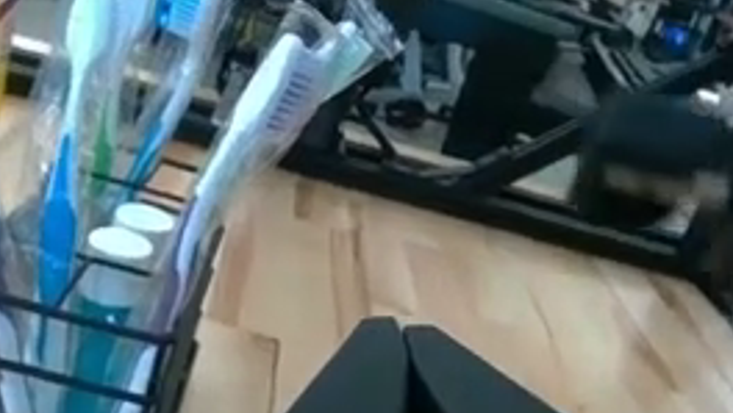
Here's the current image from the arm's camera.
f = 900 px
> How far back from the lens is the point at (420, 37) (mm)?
1210 millimeters
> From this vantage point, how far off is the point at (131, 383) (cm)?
31.1 centimeters
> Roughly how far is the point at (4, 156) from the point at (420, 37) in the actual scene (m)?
0.667 meters
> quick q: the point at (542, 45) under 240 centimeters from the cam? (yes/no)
Yes
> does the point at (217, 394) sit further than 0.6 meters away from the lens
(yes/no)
No
